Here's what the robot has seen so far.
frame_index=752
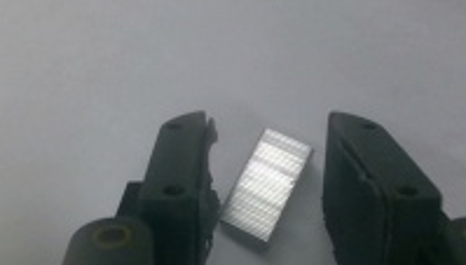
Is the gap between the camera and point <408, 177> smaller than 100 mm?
yes
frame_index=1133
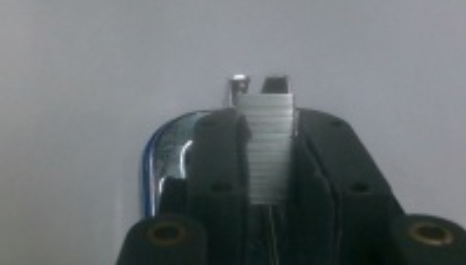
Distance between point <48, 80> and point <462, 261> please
approx. 135 mm
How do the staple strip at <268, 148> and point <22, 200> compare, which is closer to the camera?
the staple strip at <268, 148>
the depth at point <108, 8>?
approx. 175 mm
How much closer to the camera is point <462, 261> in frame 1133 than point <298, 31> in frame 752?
75 mm
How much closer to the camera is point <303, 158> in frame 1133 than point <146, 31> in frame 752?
54 mm
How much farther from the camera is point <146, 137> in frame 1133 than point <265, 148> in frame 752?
34 mm
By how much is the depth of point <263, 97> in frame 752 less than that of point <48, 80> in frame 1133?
29 mm
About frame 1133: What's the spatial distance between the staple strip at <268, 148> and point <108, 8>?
approx. 106 mm
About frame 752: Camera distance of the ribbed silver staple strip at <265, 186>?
approx. 118 mm
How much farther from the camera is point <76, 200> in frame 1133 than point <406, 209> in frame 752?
76 mm
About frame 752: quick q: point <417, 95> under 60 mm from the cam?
no
